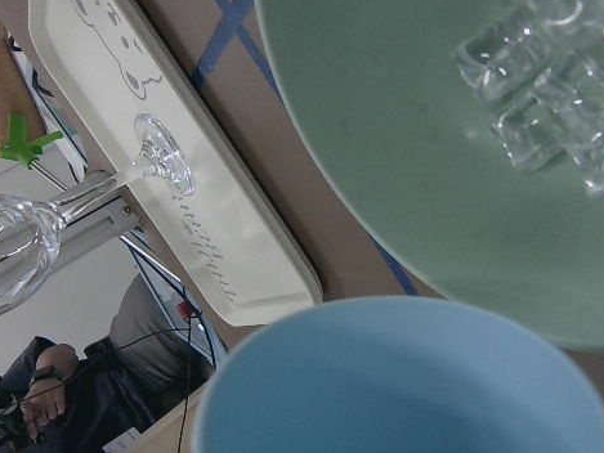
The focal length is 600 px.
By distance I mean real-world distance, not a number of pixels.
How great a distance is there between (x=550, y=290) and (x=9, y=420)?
1.28 metres

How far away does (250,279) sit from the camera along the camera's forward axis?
47.7 centimetres

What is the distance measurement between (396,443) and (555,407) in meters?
0.04

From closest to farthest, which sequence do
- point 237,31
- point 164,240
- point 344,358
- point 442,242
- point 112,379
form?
point 344,358 < point 442,242 < point 237,31 < point 164,240 < point 112,379

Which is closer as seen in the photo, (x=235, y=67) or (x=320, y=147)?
(x=320, y=147)

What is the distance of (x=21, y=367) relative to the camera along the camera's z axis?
1.52 metres

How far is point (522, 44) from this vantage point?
164 millimetres

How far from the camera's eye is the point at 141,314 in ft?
4.57

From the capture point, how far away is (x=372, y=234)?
18.3 cm

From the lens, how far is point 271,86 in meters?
0.29

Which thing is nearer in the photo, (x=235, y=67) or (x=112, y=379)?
(x=235, y=67)

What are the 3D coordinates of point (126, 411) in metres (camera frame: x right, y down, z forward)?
(-0.430, 0.455, 1.532)

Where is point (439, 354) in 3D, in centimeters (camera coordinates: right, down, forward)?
(3.5, 3.2, 15.0)

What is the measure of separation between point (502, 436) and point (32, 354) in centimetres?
159.2

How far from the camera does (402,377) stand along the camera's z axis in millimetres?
154

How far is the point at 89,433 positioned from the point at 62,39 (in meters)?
1.24

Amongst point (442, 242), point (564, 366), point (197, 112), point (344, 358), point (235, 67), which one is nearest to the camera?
point (564, 366)

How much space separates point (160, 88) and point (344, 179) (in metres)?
0.25

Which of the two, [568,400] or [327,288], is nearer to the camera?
[568,400]

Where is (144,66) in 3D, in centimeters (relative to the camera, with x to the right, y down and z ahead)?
(-10.2, -10.5, 39.7)

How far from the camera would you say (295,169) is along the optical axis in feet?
1.06

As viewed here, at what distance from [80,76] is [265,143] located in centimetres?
26.5

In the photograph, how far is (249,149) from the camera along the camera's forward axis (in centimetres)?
35.2
